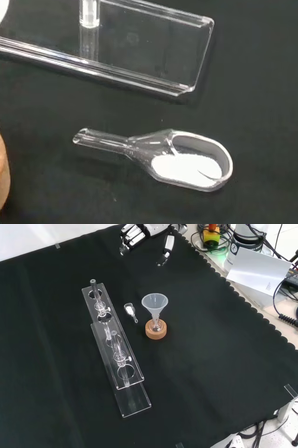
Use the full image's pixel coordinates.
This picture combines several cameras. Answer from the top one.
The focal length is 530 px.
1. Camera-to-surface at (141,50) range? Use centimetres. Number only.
43.3
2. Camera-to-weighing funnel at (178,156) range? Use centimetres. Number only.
34.7
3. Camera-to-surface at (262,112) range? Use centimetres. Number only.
40.4
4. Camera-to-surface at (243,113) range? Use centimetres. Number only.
40.1
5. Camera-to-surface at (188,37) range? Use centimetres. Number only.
45.2
